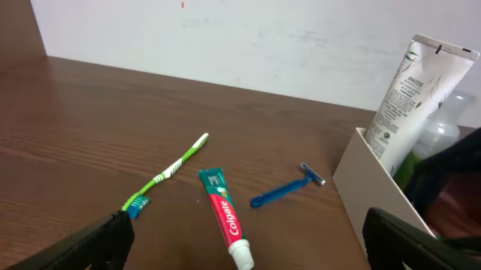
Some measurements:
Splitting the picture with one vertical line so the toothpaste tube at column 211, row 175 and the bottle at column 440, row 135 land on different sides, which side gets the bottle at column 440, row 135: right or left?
Right.
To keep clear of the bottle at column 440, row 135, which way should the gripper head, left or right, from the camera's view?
Left.
